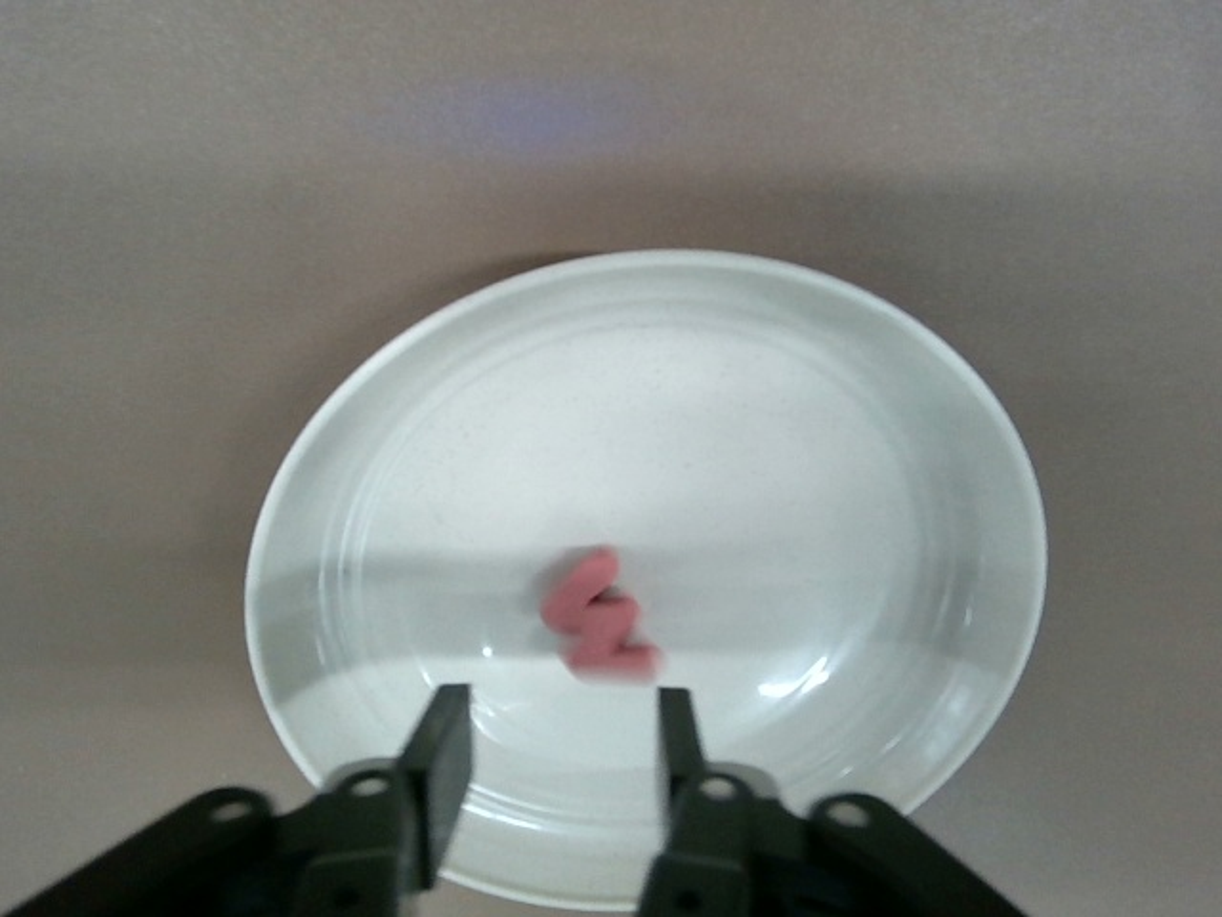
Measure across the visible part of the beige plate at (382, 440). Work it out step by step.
True span ~ 19.1 cm
Opposite edges: (264, 703), (1016, 436)
Apparent span = sqrt((1016 - 264)**2 + (703 - 436)**2) = 798 px
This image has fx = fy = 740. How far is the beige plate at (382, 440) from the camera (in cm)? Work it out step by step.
Depth = focal length * true span / apparent span = 740 * 19.1 / 798 = 17.7 cm
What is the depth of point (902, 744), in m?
0.216
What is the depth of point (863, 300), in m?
0.152
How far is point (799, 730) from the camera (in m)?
0.224
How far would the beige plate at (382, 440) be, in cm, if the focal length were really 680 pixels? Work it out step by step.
Depth = focal length * true span / apparent span = 680 * 19.1 / 798 = 16.3 cm
